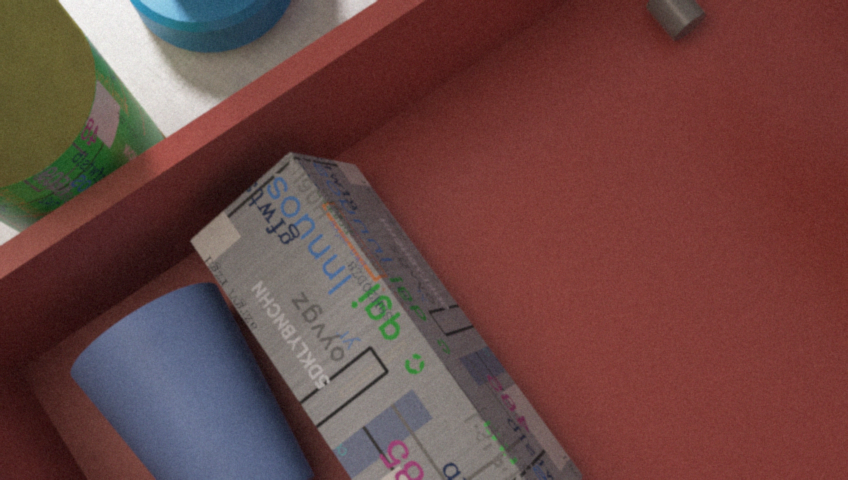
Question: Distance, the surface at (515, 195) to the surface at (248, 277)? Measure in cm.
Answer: 16.5 centimetres

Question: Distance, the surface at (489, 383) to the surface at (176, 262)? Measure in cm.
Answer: 18.9 centimetres

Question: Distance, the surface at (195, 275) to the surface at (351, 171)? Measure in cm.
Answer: 10.7 centimetres

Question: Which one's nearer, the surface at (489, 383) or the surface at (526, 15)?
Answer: The surface at (489, 383)

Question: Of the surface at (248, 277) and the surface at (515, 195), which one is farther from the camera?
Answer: The surface at (515, 195)

